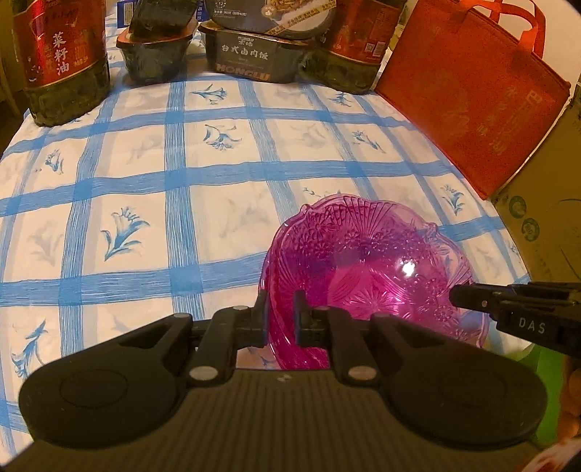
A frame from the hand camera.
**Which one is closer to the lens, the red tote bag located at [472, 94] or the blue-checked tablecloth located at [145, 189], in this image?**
blue-checked tablecloth

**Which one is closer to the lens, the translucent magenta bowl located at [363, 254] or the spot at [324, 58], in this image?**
translucent magenta bowl located at [363, 254]

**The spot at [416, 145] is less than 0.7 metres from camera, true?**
yes

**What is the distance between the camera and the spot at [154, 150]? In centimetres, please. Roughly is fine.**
29

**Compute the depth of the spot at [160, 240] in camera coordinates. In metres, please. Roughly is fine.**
0.24

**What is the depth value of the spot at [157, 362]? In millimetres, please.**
61

